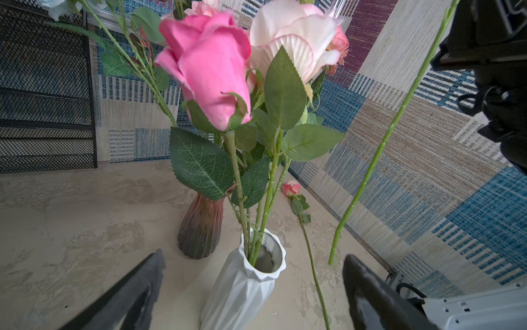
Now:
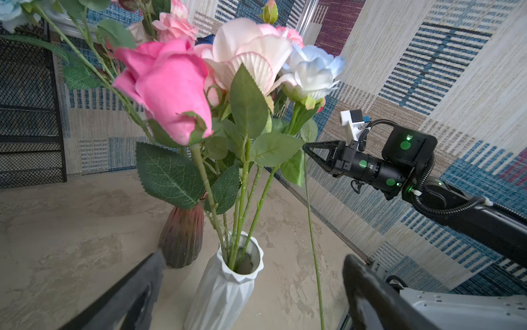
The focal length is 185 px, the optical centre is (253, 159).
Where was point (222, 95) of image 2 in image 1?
[255, 84]
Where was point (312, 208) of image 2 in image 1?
[332, 210]
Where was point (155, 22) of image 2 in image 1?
[187, 10]
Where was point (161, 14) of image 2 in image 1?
[193, 2]
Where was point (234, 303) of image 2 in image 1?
[254, 300]
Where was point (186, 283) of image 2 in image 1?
[203, 275]
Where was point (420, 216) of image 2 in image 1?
[455, 228]
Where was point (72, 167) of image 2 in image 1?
[102, 155]
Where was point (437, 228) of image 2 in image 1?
[476, 243]
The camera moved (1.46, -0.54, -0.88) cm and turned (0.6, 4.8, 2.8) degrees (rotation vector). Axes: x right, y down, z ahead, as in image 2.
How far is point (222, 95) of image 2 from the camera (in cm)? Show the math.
Match in image 1: (255, 84)
Lens distortion: small
Corrected for the turn = (255, 84) rotated by (-0.6, -4.8, -2.8) degrees = (236, 86)
Parallax in x = 236 − 222 = 14 px
Pixels from centre = 236 − 253 = -17 px
Depth = (focal length × move right − pixels from centre × move ahead) ÷ parallax = (185 × 1.46 − (-17) × (-0.88)) ÷ 14 = (270.1 − 14.96) ÷ 14 = 255.14 ÷ 14 = 18.2 cm
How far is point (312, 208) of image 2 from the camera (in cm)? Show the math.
Match in image 1: (332, 210)
Lens distortion: small
Corrected for the turn = (332, 210) rotated by (-0.6, -4.8, -2.8) degrees = (317, 207)
Parallax in x = 317 − 312 = 5 px, too small to triangulate
Depth ≈ 87.6 cm
